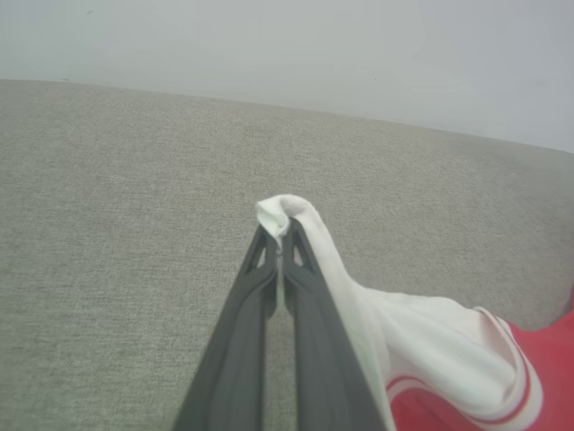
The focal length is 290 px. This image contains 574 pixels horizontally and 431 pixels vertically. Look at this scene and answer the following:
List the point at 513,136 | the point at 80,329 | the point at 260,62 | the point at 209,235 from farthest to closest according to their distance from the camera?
the point at 513,136
the point at 260,62
the point at 209,235
the point at 80,329

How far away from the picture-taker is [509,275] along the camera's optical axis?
225 millimetres

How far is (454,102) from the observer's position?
0.588 meters

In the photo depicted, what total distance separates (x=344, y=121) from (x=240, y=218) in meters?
0.241

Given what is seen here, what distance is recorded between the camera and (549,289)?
0.730 ft

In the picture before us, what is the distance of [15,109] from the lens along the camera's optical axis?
0.285m

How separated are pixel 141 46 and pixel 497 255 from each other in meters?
0.574

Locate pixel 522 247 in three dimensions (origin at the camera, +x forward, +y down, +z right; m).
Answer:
(0.251, 0.029, 0.210)

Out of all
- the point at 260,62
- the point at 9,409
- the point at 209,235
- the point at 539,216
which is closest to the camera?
the point at 9,409

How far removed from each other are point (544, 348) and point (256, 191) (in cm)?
22.7

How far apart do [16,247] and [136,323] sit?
92mm

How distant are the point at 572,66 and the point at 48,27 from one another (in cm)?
97.9

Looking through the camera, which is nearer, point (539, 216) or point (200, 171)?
point (200, 171)

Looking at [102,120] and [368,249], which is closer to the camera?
[368,249]

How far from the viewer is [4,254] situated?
16.9cm

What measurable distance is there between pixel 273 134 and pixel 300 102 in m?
0.275

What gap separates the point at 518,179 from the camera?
1.127ft

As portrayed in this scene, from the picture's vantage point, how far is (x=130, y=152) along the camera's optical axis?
0.837 ft

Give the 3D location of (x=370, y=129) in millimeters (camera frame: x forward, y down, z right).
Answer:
(386, -116, 112)

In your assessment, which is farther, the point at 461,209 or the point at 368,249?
the point at 461,209

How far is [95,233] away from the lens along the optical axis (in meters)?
0.190

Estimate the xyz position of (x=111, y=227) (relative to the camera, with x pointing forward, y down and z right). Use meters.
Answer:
(0.195, 0.008, -0.116)

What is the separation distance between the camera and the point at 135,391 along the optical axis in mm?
137
